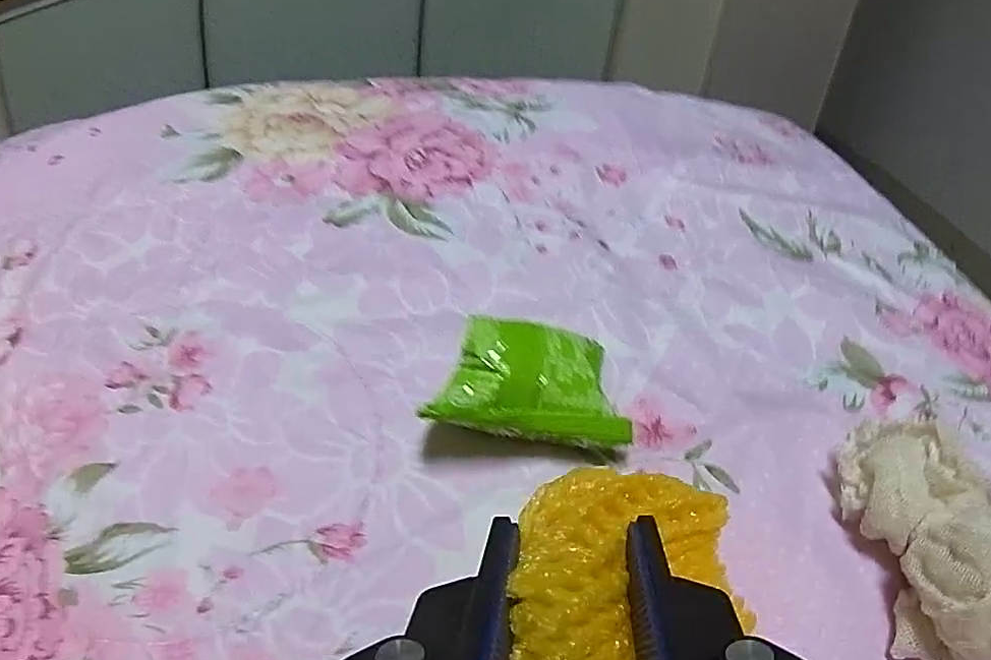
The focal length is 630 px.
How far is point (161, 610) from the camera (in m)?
0.129
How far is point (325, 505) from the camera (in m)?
0.161
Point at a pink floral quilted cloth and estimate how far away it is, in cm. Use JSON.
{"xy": [100, 446], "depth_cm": 15.6}
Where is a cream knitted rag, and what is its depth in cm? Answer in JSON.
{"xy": [971, 598], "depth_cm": 13.1}
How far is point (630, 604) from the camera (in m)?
0.101
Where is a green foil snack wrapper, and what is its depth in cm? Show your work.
Location: (524, 377)
Opposite edges: (523, 437), (539, 324)
Size in pixels = √((539 − 523)² + (437 − 324)²) = 114 px
Physical size ≈ 3.4 cm
Distance from the camera = focal length × physical size / size in pixels = 630 × 3.4 / 114 = 18.8 cm
